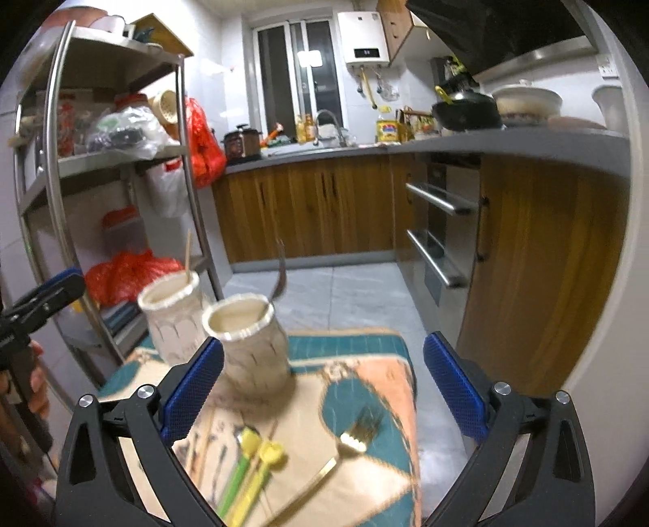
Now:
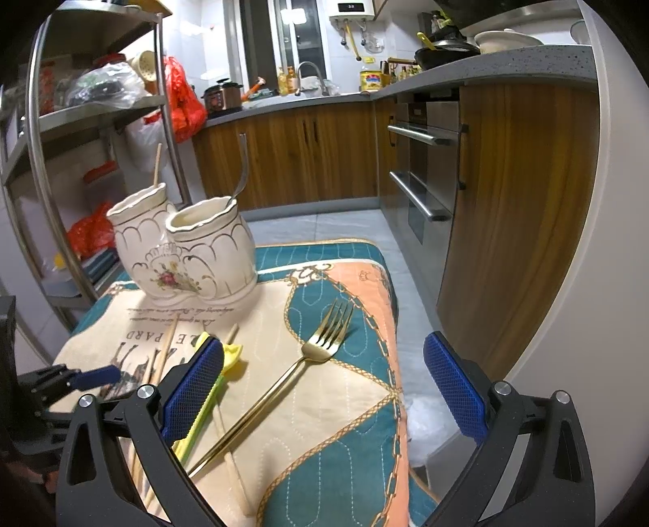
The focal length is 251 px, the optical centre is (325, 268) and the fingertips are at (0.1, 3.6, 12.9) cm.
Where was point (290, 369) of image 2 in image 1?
[328, 463]
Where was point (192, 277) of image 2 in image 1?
[232, 376]
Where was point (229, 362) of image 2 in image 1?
[273, 457]
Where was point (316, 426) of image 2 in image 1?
[351, 509]
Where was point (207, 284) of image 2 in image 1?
[247, 383]
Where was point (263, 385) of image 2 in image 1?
[304, 476]
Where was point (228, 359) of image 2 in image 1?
[272, 455]
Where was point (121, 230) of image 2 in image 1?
[157, 324]
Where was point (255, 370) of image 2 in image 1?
[296, 462]
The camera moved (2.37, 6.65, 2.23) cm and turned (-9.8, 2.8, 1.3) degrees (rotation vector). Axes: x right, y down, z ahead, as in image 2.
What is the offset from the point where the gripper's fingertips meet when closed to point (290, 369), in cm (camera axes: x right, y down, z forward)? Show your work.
Same point in image 1: (328, 463)
Lens distortion: too large to triangulate
Depth ≈ 18.2 cm
Right of the camera ≈ -2.7 cm
Down from the camera ≈ 7.8 cm
From the fingertips = (right, down, depth) - fingertips = (-2.7, 7.8, 18.2) - (0.1, 3.6, 12.9) = (-2.8, 4.2, 5.3) cm
Between the fingers? no
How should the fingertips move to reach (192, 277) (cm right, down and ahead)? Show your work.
Same point in image 1: (232, 376)
Lens distortion: too large to triangulate
Depth ≈ 22.2 cm
Right of the camera ≈ -13.1 cm
Down from the camera ≈ 0.9 cm
From the fingertips = (right, down, depth) - fingertips = (-13.1, 0.9, 22.2) - (0.1, 3.6, 12.9) = (-13.2, -2.7, 9.3) cm
Between the fingers? no
